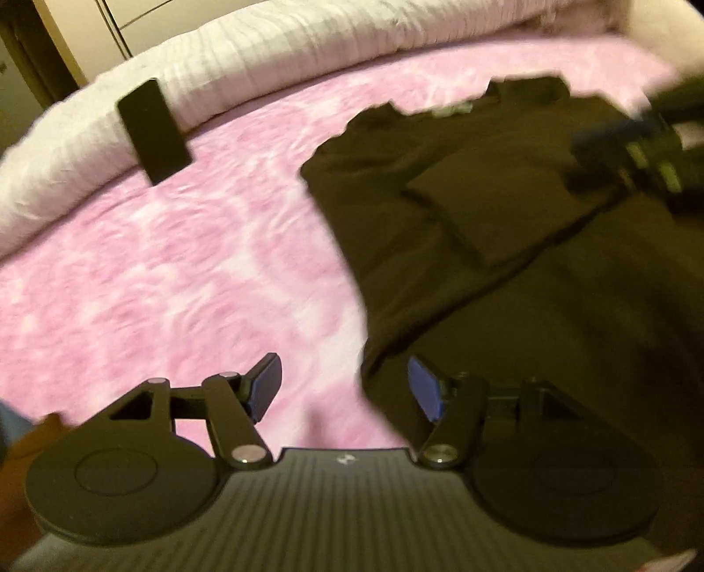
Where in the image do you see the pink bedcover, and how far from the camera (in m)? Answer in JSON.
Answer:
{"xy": [176, 273], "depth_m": 0.267}

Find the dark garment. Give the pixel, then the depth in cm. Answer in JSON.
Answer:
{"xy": [506, 246], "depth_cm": 20.1}

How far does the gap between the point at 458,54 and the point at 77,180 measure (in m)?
0.672

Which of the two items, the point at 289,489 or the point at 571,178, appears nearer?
the point at 289,489

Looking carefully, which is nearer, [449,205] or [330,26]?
[449,205]

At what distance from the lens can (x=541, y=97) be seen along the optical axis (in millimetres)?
314

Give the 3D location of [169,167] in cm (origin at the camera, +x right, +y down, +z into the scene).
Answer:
(-24.8, -16.2, 38.4)

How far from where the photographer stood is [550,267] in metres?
0.196

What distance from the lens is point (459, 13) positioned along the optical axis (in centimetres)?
40.3

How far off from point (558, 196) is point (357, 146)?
0.616 feet

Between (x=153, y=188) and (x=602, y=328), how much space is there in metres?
0.494

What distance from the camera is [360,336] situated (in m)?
0.213

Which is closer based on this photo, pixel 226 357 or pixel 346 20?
pixel 226 357

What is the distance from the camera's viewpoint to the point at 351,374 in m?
0.197

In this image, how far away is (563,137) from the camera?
0.243 meters

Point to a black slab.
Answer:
(154, 132)

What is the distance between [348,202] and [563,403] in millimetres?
219

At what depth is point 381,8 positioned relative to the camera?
394 mm

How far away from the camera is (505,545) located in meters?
0.035

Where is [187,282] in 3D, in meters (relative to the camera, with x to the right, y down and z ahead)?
(-0.138, -0.002, 0.258)
